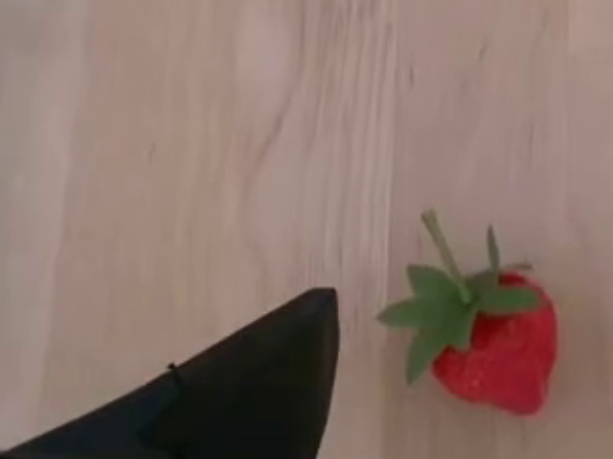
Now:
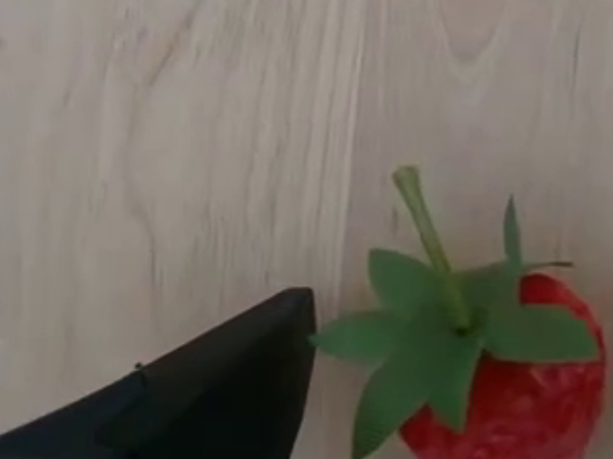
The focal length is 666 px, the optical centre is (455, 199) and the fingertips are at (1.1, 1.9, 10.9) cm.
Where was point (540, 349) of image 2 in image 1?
[509, 309]
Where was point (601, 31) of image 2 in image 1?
[546, 119]
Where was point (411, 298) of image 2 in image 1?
[433, 290]
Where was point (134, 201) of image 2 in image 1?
[249, 247]
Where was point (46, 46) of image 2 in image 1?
[185, 146]
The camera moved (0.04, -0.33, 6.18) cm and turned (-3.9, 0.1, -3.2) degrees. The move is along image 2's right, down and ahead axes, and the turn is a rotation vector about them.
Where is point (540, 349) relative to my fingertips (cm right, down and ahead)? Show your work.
Match in image 1: (509, 309)
Lens distortion: small
Corrected for the turn = (509, 309) rotated by (3.9, -0.1, 3.2) degrees = (502, 266)
Disparity in y = 266 - 349 = -83 px
Pixels from centre = 266 - 199 = 67 px
Depth = (focal length * move down - pixels from centre * move ahead) / disparity = (666 * (-0.33) - 67 * 6.18) / (-83) = (-219.78 - 414.06) / (-83) = -633.84 / (-83) = 7.6 cm
Right of the camera = (x - centre x) * depth / focal length = (540 - 455) * 7.6 / 666 = 1.0 cm
Down from the camera = (y - centre y) * depth / focal length = (349 - 199) * 7.6 / 666 = 1.7 cm
Offset = (right, down, depth) - fingertips = (1.0, 1.7, 7.6) - (1.1, 1.9, 10.9) = (-0.1, -0.2, -3.3) cm
Is that point where the fingertips would close? maybe
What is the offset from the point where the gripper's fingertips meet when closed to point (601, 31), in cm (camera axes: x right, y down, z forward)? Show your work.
Match in image 1: (546, 119)
Lens distortion: small
Corrected for the turn = (546, 119) rotated by (3.9, -0.1, 3.2) degrees = (551, 78)
Disparity in x = 551 - 601 = -50 px
Pixels from centre = 551 - 455 = 96 px
Depth = (focal length * move right - pixels from centre * move ahead) / disparity = (666 * 0.04 - 96 * 6.18) / (-50) = (26.64 - 593.28) / (-50) = -566.64 / (-50) = 11.3 cm
Right of the camera = (x - centre x) * depth / focal length = (601 - 455) * 11.3 / 666 = 2.5 cm
Down from the camera = (y - centre y) * depth / focal length = (31 - 199) * 11.3 / 666 = -2.9 cm
Offset = (right, down, depth) - fingertips = (2.5, -2.9, 11.3) - (1.1, 1.9, 10.9) = (1.4, -4.8, 0.4) cm
Is that point where the fingertips would close? no
